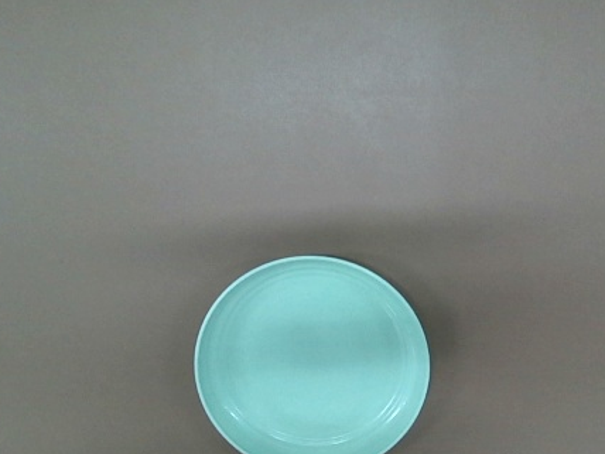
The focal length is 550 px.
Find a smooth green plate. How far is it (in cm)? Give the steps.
Location: (311, 359)
Opposite edges: (195, 365), (429, 365)
Size in the image = 429 - 195 = 234 px
True size ~ 19.6 cm
Depth = focal length * true size / size in the image = 550 * 19.6 / 234 = 46.1 cm
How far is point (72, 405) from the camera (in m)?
0.489
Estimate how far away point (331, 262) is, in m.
0.445
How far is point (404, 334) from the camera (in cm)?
47.1
